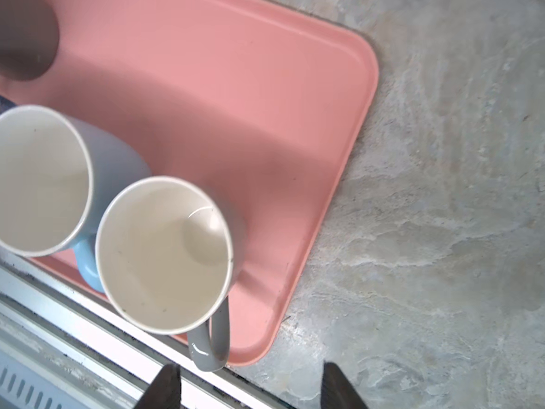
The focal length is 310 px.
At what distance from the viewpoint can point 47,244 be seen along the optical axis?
0.18m

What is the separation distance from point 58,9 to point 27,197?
0.19 meters

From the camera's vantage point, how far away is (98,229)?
17.0 centimetres

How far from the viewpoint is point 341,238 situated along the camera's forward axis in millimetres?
264

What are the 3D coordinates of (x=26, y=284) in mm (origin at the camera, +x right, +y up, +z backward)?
(-247, -74, -290)

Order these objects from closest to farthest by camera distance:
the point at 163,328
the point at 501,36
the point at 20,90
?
the point at 163,328, the point at 501,36, the point at 20,90

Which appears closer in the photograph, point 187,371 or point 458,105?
point 458,105

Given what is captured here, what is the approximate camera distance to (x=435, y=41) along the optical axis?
25.4cm

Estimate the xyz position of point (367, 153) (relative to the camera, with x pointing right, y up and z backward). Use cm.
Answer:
(7.6, 3.9, -26.1)

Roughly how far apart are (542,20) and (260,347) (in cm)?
32.0

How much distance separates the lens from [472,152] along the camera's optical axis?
0.835 ft

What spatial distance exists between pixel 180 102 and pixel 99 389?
25.9 centimetres

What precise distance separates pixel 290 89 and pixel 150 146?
132mm

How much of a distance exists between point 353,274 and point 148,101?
0.23 meters

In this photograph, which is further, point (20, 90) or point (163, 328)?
point (20, 90)

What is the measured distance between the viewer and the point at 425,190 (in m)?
0.26

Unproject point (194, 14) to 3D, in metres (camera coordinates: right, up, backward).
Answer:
(-0.070, 0.157, -0.267)

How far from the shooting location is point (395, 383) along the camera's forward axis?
10.41 inches

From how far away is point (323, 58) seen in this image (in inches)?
10.19

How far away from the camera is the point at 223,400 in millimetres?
276

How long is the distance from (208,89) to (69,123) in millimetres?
128

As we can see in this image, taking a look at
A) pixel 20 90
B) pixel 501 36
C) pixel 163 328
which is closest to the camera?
pixel 163 328

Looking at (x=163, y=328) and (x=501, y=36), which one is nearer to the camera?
(x=163, y=328)
